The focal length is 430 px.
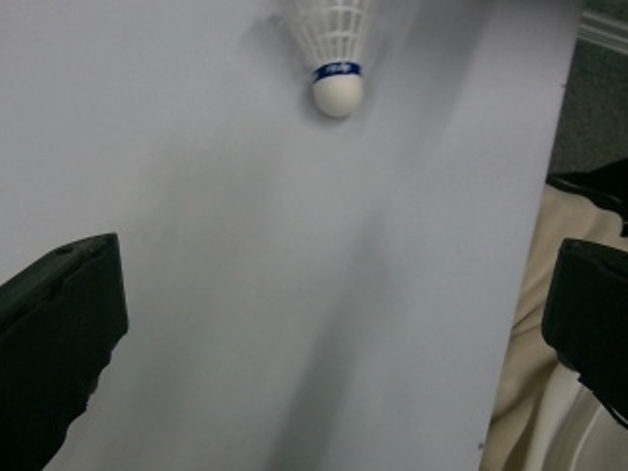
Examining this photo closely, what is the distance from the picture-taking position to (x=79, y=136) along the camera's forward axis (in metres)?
0.22

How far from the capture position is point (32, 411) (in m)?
0.06

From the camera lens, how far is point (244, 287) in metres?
0.20

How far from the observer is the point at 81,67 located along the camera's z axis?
9.30 inches

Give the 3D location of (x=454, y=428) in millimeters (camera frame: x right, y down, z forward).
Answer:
(61, 85, 189)

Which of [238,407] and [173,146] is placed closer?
[238,407]

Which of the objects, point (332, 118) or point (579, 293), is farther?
point (332, 118)

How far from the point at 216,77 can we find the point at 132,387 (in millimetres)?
169

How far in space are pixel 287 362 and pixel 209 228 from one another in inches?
2.96

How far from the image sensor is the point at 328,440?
18.4 centimetres

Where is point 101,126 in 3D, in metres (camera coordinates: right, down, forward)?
(-0.116, -0.059, 0.225)

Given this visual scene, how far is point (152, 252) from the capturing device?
0.673 feet

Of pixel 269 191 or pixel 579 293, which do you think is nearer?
pixel 579 293

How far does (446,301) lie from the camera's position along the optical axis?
8.16 inches

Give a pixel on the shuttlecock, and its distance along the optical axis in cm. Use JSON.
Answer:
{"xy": [334, 59], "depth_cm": 21.4}

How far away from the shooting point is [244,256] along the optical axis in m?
0.21

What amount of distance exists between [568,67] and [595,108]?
2.952ft

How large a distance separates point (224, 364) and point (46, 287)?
0.13 meters
